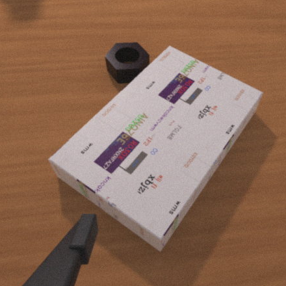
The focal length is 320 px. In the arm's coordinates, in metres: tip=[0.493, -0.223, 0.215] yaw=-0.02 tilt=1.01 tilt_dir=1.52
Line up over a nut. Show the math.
Nut: pixel (125, 56)
Spot straight below the gripper: (178, 281)
Offset right in the picture ≈ -0.052 m
Offset up in the picture ≈ 0.216 m
Picture right, in the arm's axes = (cos(yaw), sin(yaw)) = (cos(-0.02), sin(-0.02)) = (1.000, -0.020)
Picture up, in the arm's axes = (-sin(yaw), cos(yaw)) = (0.020, 1.000)
Move = offset right × picture right + offset up × picture up = -0.052 × (1.000, -0.020) + 0.216 × (0.020, 1.000) = (-0.048, 0.217) m
Goal = tip + move = (0.493, -0.223) + (-0.048, 0.217) = (0.445, -0.006) m
Length of the move = √((-0.048)² + 0.217²) = 0.222 m
Lined up before the move (within 0.02 m)? 0.222 ≥ 0.02, so no
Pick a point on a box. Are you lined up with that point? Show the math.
Box: pixel (157, 143)
Spot straight below the gripper: (178, 281)
Offset right in the picture ≈ -0.017 m
Offset up in the picture ≈ 0.094 m
Picture right, in the arm's axes = (cos(yaw), sin(yaw)) = (cos(-0.02), sin(-0.02)) = (1.000, -0.020)
Picture up, in the arm's axes = (-sin(yaw), cos(yaw)) = (0.020, 1.000)
Move = offset right × picture right + offset up × picture up = -0.017 × (1.000, -0.020) + 0.094 × (0.020, 1.000) = (-0.015, 0.094) m
Goal = tip + move = (0.493, -0.223) + (-0.015, 0.094) = (0.478, -0.129) m
Length of the move = √((-0.015)² + 0.094²) = 0.095 m
Lined up (within 0.02 m)? 0.095 ≥ 0.02, so no
